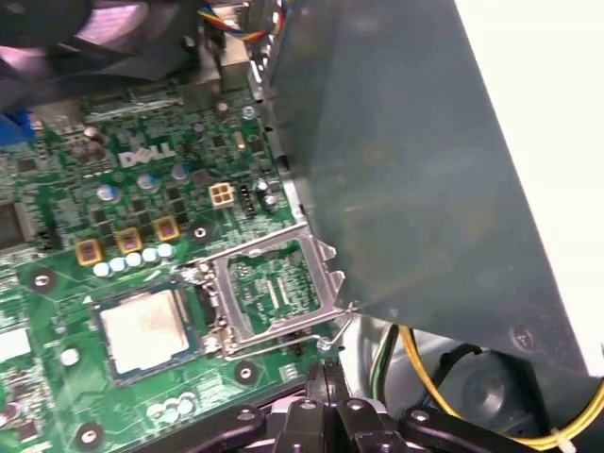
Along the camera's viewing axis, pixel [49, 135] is 18.1 centimetres out.
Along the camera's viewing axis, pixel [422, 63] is 8.5 centimetres out.
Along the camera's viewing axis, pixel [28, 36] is 10.5 centimetres out.
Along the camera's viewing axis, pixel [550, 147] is 7.1 centimetres out.
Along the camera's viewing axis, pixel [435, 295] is 10.9 centimetres out.
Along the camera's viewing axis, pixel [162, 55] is 13.7 centimetres out.
